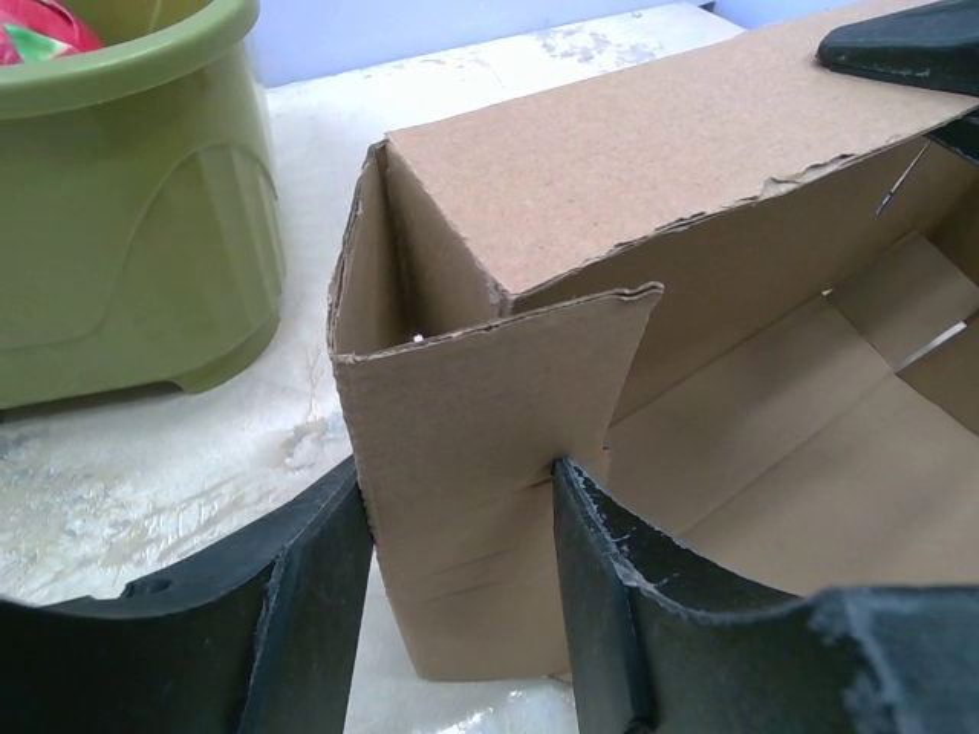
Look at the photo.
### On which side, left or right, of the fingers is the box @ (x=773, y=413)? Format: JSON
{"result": "right"}

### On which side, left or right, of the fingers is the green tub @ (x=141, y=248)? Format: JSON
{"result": "left"}

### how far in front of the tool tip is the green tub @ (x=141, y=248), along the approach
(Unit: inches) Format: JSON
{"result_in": 4.0}

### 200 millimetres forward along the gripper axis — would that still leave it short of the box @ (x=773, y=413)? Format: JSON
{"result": false}

